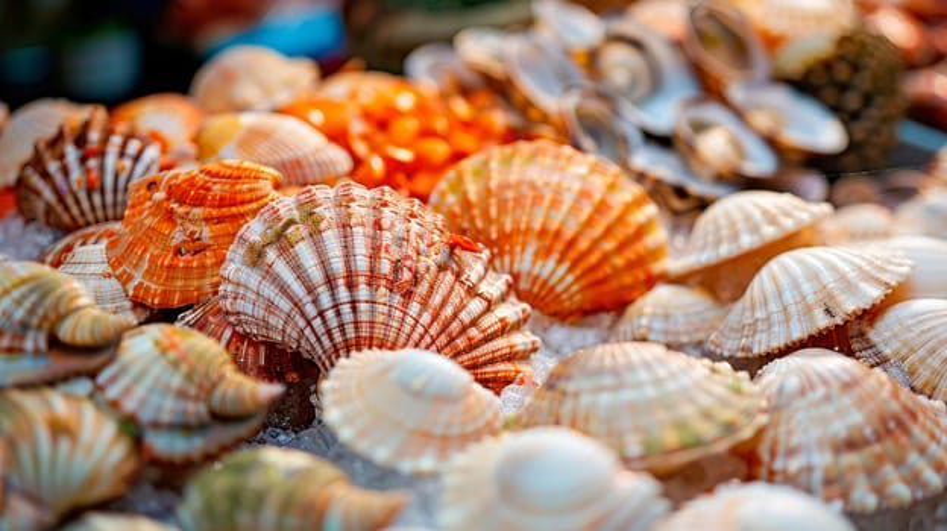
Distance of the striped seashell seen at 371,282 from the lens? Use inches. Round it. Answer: approx. 17 in
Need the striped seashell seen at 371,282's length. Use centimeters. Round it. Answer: approx. 9 cm
